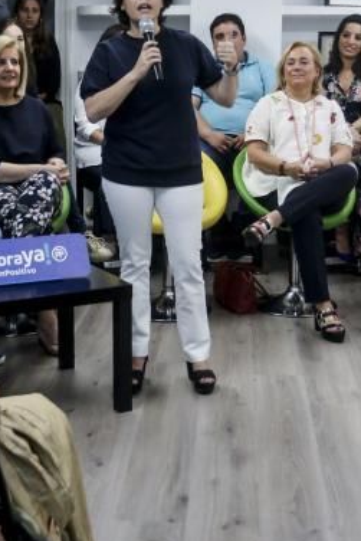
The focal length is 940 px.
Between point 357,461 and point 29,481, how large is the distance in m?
1.47

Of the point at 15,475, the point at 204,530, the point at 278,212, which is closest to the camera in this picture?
the point at 15,475

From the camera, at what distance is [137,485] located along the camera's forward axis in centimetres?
271

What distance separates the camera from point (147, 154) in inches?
127

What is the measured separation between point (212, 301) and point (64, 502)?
322 centimetres

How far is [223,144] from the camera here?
5363mm

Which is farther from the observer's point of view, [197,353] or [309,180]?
[309,180]

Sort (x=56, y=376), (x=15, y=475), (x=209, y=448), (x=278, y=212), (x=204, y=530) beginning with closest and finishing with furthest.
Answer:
(x=15, y=475), (x=204, y=530), (x=209, y=448), (x=56, y=376), (x=278, y=212)

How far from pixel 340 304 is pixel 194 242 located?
5.62 ft

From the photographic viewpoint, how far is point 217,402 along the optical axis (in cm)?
341

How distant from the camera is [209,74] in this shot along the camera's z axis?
10.9 ft

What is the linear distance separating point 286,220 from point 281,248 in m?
1.86

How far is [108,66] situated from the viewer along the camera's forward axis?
322 cm

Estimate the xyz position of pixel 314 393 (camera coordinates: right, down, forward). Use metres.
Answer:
(0.49, 0.45, 3.52)

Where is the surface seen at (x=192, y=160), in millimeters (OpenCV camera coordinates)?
(40, -386, 3282)

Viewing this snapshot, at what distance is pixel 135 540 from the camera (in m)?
2.41

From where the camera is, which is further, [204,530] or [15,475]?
[204,530]

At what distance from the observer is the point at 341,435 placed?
3.10 metres

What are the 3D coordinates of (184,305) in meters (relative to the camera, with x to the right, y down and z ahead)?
(0.02, 0.13, 3.42)

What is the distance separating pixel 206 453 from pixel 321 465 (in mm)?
352

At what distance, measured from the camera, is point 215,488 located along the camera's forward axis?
2.70 m

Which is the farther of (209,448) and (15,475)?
(209,448)
